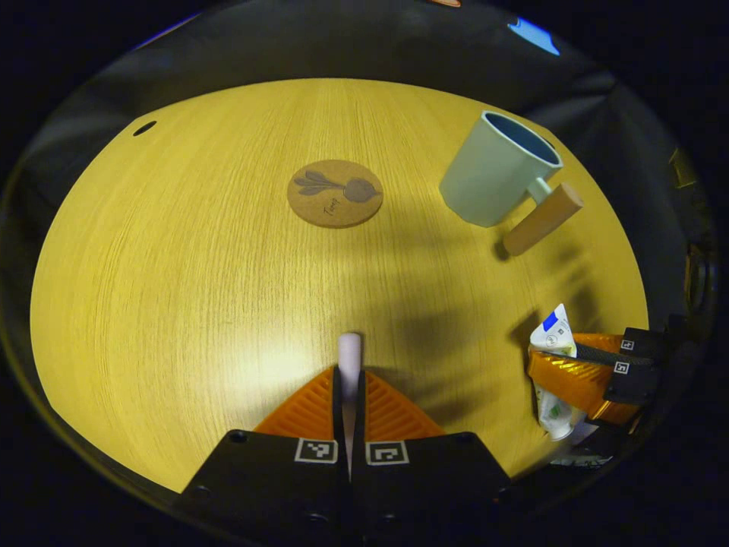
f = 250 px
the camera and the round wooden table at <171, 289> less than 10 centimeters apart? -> No.
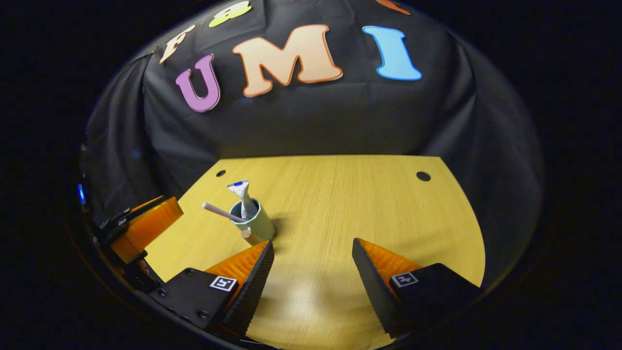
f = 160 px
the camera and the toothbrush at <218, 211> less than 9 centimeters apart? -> No.
